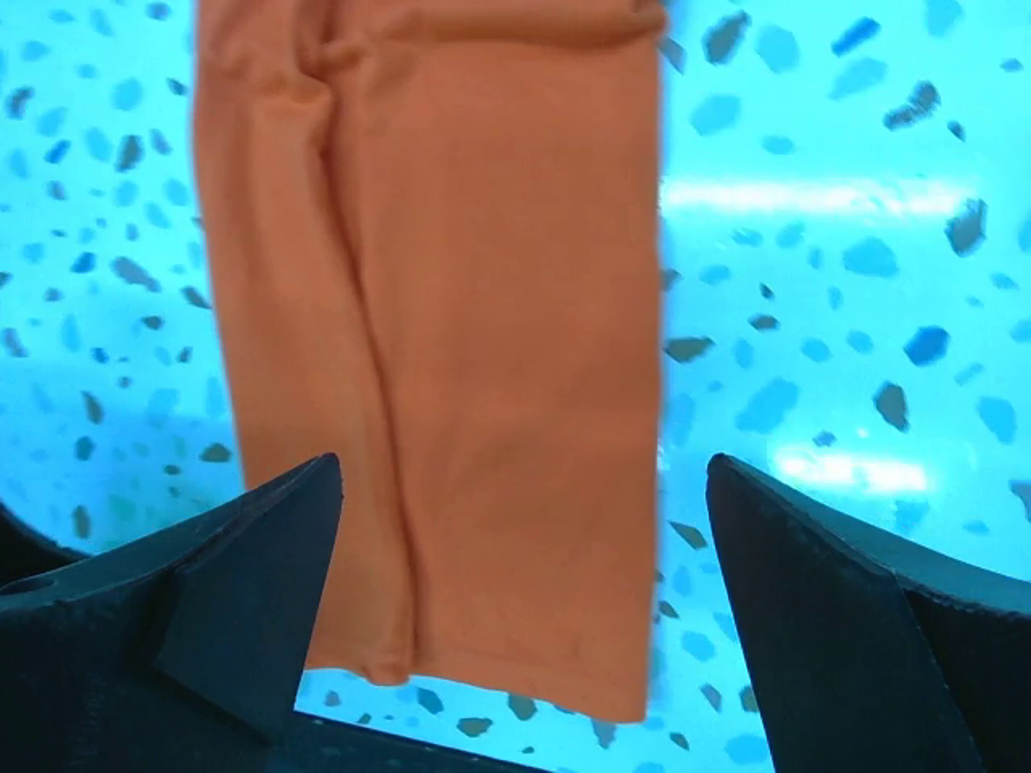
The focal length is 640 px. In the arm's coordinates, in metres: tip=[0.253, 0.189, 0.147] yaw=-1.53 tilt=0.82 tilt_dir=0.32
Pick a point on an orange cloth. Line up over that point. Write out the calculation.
Orange cloth: pixel (427, 173)
Where the gripper would land: (611, 409)
Error right in the picture ≈ -0.079 m
Error up in the picture ≈ 0.101 m
Picture right, in the arm's axes = (cos(yaw), sin(yaw)) = (cos(-1.53), sin(-1.53)) = (0.041, -0.999)
Picture up, in the arm's axes = (-sin(yaw), cos(yaw)) = (0.999, 0.041)
Move = error right * picture right + error up * picture up = -0.079 * (0.041, -0.999) + 0.101 * (0.999, 0.041) = (0.098, 0.083) m
Goal = tip + move = (0.253, 0.189) + (0.098, 0.083) = (0.351, 0.272) m
Distance to move = sqrt(0.098^2 + 0.083^2) = 0.128 m
Lined up to begin with (within 0.02 m)? 0.128 >= 0.02, so no
